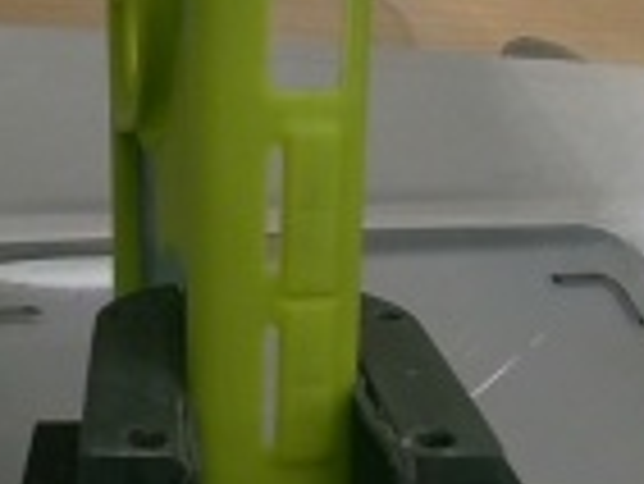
whats closer to the camera the phone case at (253,226) or the surface at (417,235) the phone case at (253,226)
How do the surface at (596,189) and the surface at (175,244) compare, which is closer to the camera? the surface at (175,244)
what is distance of the surface at (472,381) to the camera 24.9 cm
Find the depth of the surface at (591,454). 24.8 cm
